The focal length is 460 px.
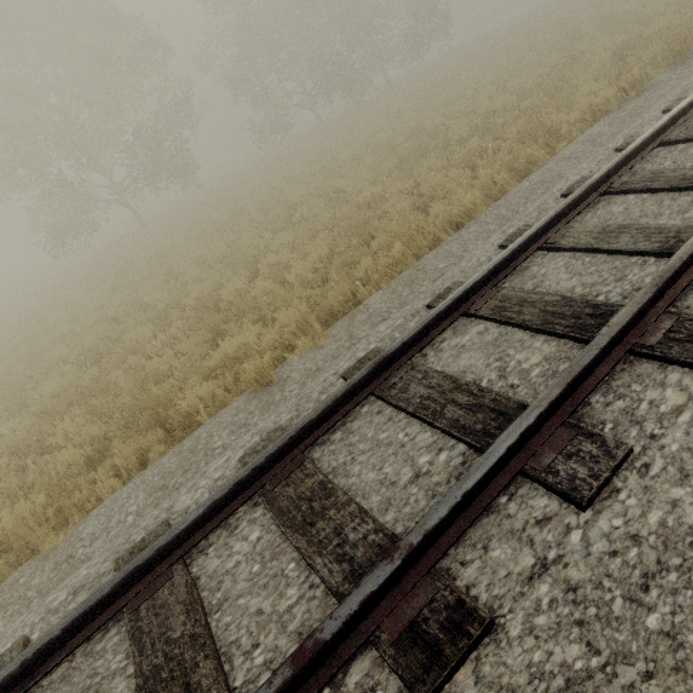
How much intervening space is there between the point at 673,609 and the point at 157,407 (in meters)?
5.90

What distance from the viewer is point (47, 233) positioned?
25.0 metres

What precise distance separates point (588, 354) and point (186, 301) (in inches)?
338

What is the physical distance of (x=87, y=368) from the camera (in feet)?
30.5

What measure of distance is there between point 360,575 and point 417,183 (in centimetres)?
951

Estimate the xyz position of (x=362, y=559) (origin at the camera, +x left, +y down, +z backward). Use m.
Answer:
(-0.10, 1.25, -2.76)

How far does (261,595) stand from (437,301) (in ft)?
10.3

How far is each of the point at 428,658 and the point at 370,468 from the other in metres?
1.34

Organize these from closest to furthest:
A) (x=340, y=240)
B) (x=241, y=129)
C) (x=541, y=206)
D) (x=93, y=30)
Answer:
1. (x=541, y=206)
2. (x=340, y=240)
3. (x=93, y=30)
4. (x=241, y=129)

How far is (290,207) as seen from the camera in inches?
566

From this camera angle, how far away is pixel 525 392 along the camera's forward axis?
3.33 metres

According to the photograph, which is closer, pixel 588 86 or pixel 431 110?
pixel 588 86

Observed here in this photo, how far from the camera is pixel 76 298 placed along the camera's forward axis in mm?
18346

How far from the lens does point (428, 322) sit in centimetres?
425

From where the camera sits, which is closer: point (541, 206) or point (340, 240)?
point (541, 206)

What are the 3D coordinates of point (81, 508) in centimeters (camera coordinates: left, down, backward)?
(306, 185, -533)

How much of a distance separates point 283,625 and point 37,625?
2.30 meters

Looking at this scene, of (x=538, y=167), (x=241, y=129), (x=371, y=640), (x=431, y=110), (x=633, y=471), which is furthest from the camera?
(x=241, y=129)

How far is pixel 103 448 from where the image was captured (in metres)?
6.78

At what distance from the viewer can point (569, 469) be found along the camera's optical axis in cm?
264

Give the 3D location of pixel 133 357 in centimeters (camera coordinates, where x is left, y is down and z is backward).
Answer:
(411, 18, -876)

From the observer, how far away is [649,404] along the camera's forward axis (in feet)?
9.23

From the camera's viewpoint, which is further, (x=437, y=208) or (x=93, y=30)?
(x=93, y=30)
